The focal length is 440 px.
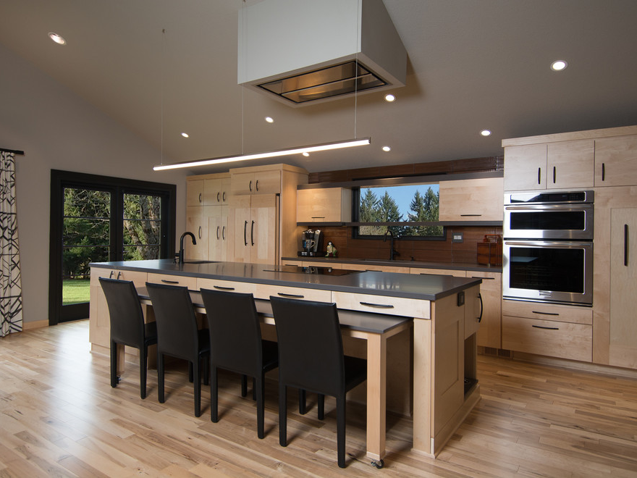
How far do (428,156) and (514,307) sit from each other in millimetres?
1970

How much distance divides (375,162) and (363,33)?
8.69ft

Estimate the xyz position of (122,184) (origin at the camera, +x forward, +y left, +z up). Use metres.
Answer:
(6.14, 2.78, 0.78)

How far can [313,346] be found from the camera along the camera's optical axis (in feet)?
7.59

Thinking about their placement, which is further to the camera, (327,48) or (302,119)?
(302,119)

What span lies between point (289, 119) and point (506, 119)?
2.28 metres

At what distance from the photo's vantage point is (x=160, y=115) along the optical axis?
562 centimetres

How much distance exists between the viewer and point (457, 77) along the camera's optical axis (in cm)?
380

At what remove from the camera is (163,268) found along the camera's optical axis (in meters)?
3.80

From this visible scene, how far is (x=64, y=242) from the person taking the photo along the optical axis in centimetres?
561

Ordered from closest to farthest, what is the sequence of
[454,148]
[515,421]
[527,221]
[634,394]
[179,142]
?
[515,421]
[634,394]
[527,221]
[454,148]
[179,142]

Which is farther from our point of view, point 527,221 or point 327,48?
point 527,221

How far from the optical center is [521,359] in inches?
167

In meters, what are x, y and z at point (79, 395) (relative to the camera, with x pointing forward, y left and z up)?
(3.15, 1.75, -1.14)

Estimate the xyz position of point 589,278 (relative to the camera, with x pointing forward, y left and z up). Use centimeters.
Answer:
(386, -238, -35)

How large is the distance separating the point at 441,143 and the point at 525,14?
1.81 metres

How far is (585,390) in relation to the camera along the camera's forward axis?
3440 mm

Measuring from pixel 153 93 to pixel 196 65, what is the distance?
0.99 m

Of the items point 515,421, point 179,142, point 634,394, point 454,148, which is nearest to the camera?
point 515,421

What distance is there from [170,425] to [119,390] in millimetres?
830

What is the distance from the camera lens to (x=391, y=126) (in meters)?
4.72

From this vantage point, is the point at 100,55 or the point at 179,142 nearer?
the point at 100,55

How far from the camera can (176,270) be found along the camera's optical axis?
3.65 meters
